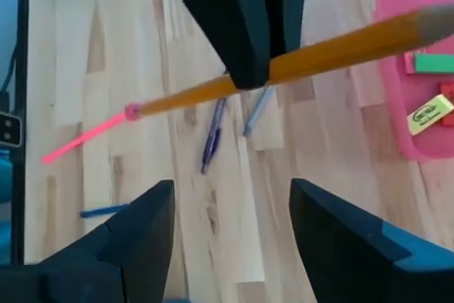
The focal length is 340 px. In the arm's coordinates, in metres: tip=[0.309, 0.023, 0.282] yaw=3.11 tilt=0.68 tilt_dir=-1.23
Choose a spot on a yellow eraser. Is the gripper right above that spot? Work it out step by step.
Yellow eraser: pixel (437, 107)
Spot straight below the gripper: (287, 219)
Gap right in the image ≈ 0.160 m
Gap up in the image ≈ 0.112 m
Image right, in the arm's axes = (cos(yaw), sin(yaw)) = (cos(3.11), sin(3.11)) = (-1.000, 0.032)
Image up, in the arm's axes = (-sin(yaw), cos(yaw)) = (-0.032, -1.000)
Move = gap right · image right + gap up · image up = 0.160 · (-1.000, 0.032) + 0.112 · (-0.032, -1.000) = (-0.164, -0.107) m
New position = tip + move = (0.309, 0.023) + (-0.164, -0.107) = (0.145, -0.084) m
Length of the move = √((-0.164)² + (-0.107)²) = 0.196 m
Lined up (within 0.02 m)? 0.196 ≥ 0.02, so no
